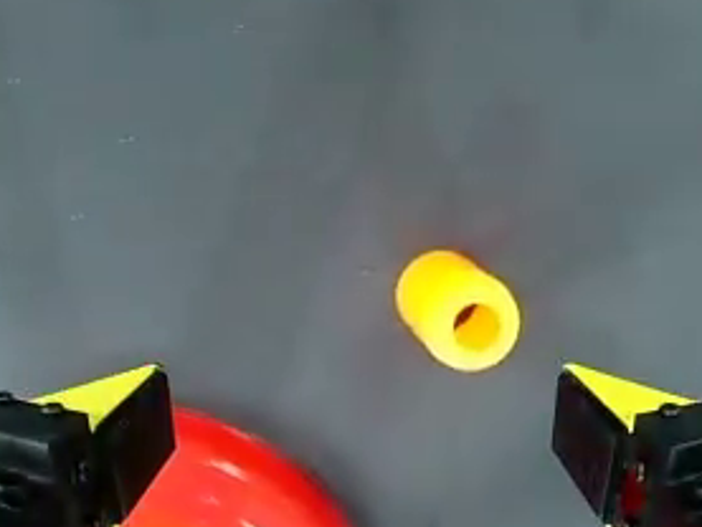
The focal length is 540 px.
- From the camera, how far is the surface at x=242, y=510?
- about 18.2 centimeters
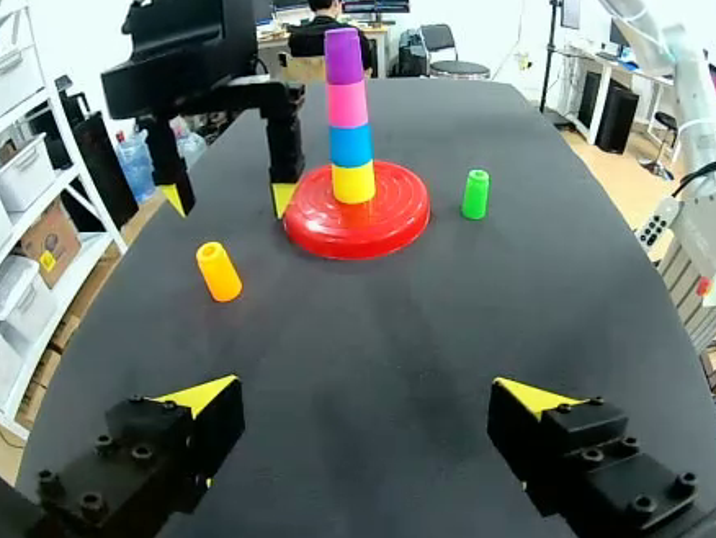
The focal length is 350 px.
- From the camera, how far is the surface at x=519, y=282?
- about 31.3 centimeters
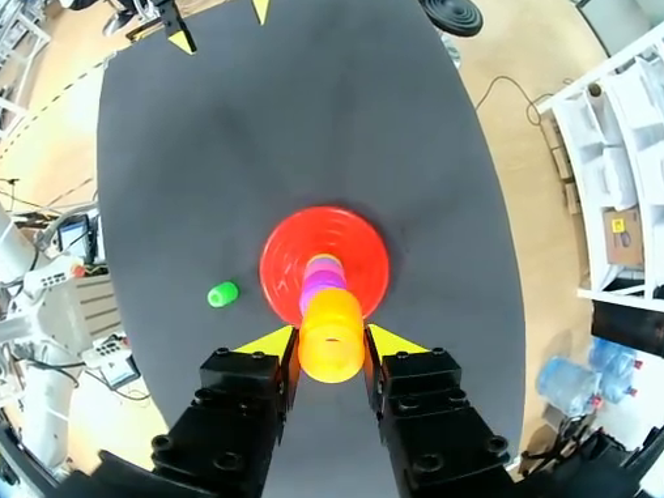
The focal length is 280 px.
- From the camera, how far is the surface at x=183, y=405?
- about 37.9 centimeters
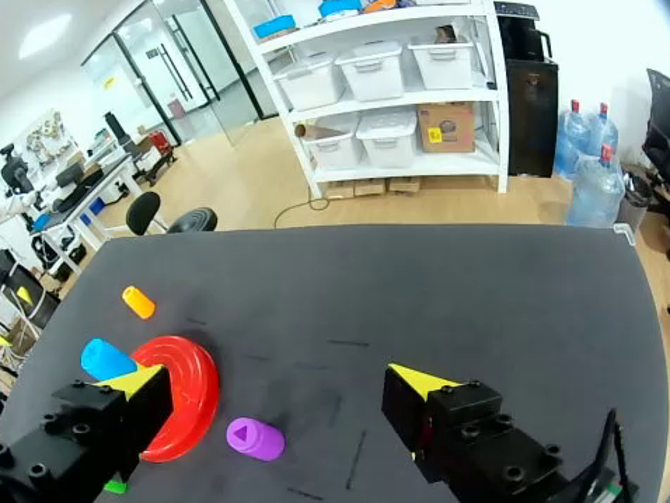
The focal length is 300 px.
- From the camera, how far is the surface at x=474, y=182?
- about 154.3 centimeters
